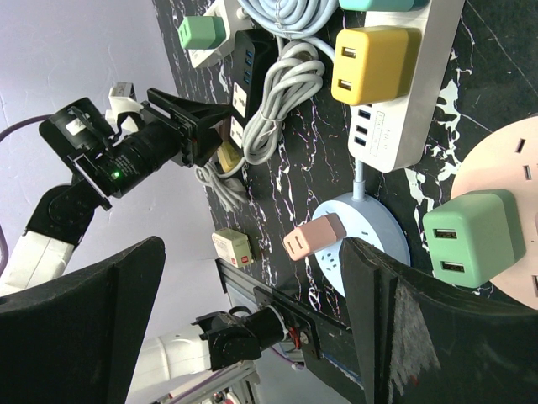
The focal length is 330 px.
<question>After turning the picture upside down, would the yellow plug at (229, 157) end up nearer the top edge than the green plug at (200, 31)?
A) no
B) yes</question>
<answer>B</answer>
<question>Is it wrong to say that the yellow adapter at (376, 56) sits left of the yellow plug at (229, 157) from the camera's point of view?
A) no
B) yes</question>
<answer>B</answer>
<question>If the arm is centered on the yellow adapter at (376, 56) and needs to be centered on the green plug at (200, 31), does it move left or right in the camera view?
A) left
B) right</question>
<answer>A</answer>
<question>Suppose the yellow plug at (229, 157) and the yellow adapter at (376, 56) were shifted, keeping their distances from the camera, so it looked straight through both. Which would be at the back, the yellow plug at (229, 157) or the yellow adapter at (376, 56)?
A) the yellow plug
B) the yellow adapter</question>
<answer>A</answer>
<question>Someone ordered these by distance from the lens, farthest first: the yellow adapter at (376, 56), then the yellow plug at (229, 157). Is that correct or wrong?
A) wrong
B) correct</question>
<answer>A</answer>
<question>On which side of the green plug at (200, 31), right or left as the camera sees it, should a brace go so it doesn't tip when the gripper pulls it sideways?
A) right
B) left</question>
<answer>A</answer>
